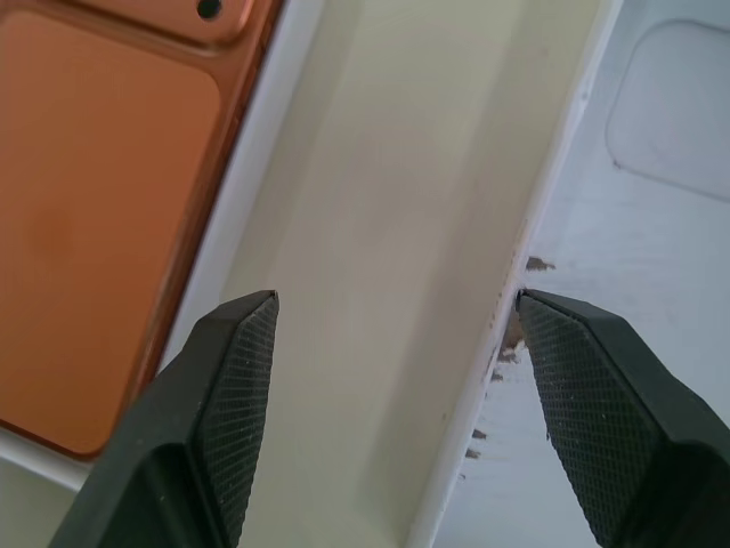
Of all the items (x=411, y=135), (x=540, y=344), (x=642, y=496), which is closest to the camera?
(x=642, y=496)

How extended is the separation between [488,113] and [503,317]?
0.06 metres

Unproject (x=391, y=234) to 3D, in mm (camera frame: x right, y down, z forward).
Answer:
(9, -11, 130)

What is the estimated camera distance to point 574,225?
4.84 inches

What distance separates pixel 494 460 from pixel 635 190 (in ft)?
0.27

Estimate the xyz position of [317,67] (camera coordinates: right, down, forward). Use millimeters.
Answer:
(-13, -61, 132)

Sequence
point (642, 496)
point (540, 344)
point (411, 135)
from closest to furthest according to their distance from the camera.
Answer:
point (642, 496) < point (540, 344) < point (411, 135)

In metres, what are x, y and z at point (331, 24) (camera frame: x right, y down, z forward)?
(-0.008, -0.073, 0.132)

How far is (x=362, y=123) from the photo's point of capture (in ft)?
0.43

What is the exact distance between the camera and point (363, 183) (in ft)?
0.43

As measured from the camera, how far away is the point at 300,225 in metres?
0.13

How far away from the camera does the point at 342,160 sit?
132 mm

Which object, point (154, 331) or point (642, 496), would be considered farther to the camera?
point (154, 331)

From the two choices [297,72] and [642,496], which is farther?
[297,72]

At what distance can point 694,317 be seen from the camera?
12.0 cm

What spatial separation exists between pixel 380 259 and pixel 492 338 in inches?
1.49

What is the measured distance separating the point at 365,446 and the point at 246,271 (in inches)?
2.42

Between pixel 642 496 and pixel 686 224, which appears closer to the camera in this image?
pixel 642 496

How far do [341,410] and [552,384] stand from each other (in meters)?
0.06

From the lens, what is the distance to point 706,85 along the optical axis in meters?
0.12

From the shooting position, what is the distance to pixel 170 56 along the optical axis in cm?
11.4

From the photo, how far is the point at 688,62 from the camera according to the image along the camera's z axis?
119 millimetres

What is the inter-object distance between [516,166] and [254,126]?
0.07 m
